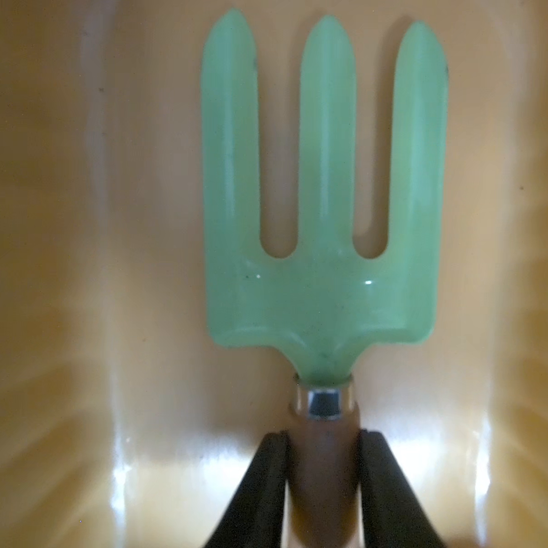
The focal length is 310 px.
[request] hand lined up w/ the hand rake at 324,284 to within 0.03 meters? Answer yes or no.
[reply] no
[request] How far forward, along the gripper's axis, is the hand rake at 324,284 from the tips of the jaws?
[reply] About 14 millimeters.
